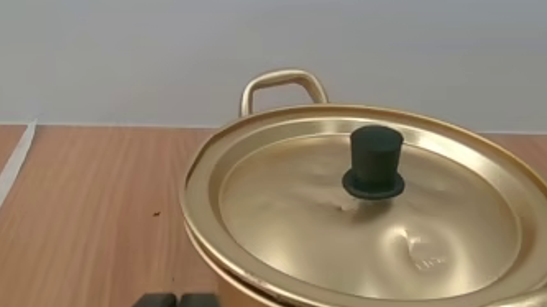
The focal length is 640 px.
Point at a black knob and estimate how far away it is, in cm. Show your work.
Location: (375, 164)
Edges: (372, 125), (372, 199)
Span in pixels = 199 - 125 = 74 px
True span ≈ 3.2 cm
Distance = focal length × true span / span in pixels = 640 × 3.2 / 74 = 27.7 cm
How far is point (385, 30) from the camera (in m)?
0.458
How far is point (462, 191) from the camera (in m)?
0.296
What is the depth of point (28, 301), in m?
0.327
